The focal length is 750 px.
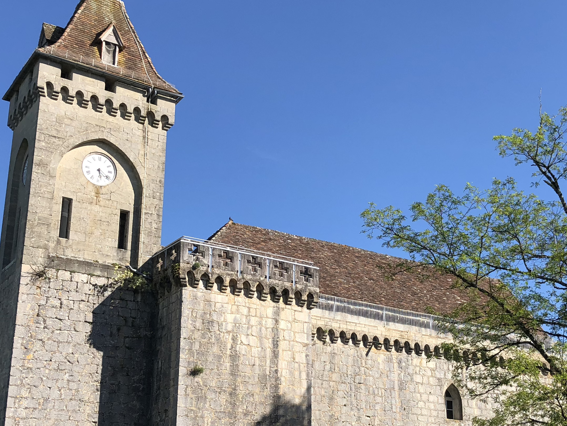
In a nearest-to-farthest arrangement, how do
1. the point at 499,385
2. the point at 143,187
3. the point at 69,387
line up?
the point at 499,385 < the point at 69,387 < the point at 143,187

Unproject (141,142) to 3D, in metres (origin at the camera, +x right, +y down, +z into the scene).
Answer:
(-4.84, -2.39, 26.15)

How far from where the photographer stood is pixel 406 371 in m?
26.3

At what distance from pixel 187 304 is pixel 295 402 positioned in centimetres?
452

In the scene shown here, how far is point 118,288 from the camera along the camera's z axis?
23512 millimetres

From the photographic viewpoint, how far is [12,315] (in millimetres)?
21986

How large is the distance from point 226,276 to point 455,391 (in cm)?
1043

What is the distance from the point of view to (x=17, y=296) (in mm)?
21874

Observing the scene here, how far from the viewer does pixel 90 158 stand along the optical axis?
25209 mm

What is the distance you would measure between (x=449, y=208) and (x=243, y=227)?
1213 cm

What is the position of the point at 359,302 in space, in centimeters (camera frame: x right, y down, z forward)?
(269, 316, 2606)

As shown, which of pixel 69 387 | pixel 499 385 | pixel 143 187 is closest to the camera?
pixel 499 385

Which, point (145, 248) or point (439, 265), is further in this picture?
point (145, 248)

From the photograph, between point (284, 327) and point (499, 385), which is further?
point (284, 327)

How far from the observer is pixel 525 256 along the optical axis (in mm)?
16142

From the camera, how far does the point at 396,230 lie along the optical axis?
17188mm

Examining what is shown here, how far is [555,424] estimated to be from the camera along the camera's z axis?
1489 centimetres

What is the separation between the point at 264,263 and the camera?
23.8m

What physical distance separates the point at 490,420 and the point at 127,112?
16.4 meters

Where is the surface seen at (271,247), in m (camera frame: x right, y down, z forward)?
(-0.41, 1.26, 27.20)

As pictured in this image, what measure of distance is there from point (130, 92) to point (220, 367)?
1027cm

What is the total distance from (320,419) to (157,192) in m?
9.34
